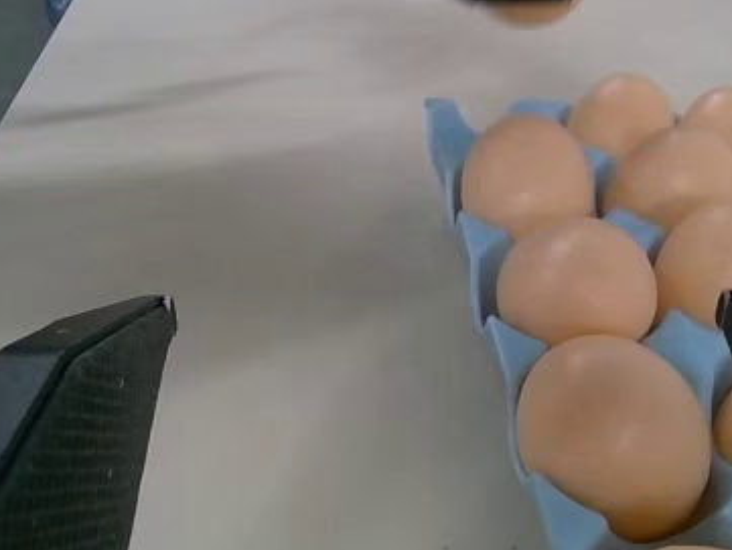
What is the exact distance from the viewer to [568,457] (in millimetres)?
175

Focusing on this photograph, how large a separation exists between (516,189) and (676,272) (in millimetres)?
55

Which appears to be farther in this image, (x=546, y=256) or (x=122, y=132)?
(x=122, y=132)

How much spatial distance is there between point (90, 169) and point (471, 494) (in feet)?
0.64

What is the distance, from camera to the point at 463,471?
208mm

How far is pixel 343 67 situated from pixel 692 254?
228mm

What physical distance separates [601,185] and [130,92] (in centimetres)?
21.3

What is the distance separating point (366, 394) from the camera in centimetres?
22.8

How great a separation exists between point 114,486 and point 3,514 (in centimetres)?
2.1

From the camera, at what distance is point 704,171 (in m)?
0.25

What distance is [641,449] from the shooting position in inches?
6.84

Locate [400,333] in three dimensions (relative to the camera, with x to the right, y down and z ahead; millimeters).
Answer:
(11, 18, 249)

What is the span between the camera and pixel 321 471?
0.670 feet

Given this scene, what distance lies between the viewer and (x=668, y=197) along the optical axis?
252mm

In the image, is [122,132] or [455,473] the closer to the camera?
[455,473]

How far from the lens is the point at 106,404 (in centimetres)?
8.3

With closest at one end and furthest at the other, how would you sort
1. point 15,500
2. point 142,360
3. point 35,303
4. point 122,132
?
point 15,500, point 142,360, point 35,303, point 122,132

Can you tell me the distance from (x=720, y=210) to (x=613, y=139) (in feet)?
0.23

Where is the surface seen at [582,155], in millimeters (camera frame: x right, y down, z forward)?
(72, -40, 262)

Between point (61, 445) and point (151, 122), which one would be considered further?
point (151, 122)

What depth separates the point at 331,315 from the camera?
0.832ft

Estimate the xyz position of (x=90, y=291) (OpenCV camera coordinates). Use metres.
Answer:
(-0.086, 0.005, 0.256)

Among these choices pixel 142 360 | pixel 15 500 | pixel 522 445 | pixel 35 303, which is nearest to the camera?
pixel 15 500
